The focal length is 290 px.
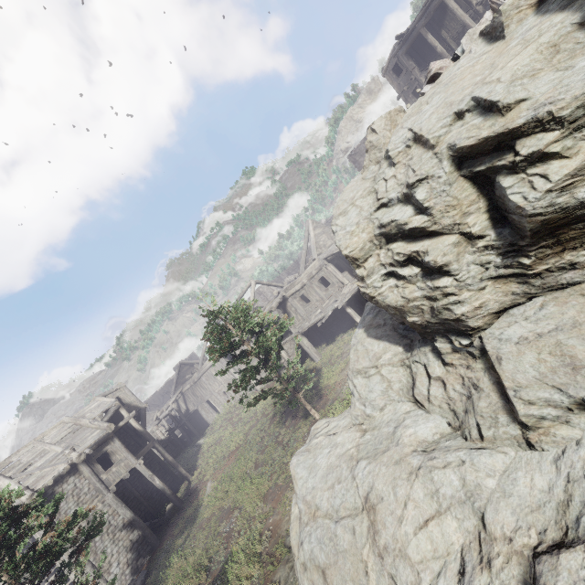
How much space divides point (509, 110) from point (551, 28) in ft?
3.62

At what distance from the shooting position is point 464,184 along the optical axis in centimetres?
463

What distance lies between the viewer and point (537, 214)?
3738 mm

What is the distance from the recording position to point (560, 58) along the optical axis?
11.7 ft

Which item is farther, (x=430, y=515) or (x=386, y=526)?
(x=386, y=526)

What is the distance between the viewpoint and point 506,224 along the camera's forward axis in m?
4.46

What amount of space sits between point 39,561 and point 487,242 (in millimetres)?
16512

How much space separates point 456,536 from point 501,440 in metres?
1.58

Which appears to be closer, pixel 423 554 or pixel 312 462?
pixel 423 554

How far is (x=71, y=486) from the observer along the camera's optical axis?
17234 mm

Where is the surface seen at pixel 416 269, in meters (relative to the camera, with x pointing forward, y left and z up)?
(5.68, -2.40, 0.45)

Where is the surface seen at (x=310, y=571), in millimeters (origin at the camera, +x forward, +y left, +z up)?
(6477, -395, -6183)

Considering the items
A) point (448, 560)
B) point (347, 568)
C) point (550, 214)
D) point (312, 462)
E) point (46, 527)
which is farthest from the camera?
point (46, 527)

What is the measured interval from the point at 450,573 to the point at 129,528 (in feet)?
68.2

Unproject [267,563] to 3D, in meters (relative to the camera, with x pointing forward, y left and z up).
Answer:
(9.13, 0.78, -8.46)

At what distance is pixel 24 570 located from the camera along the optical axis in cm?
976

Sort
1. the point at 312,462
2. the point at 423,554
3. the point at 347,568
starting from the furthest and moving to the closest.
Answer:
the point at 312,462 > the point at 347,568 > the point at 423,554

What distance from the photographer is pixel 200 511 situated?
16750 millimetres

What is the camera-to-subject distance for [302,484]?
26.0 ft

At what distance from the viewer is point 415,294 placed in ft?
19.0

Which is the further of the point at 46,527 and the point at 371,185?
the point at 46,527

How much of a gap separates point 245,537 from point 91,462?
13.4m

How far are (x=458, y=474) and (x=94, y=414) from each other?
1000 inches
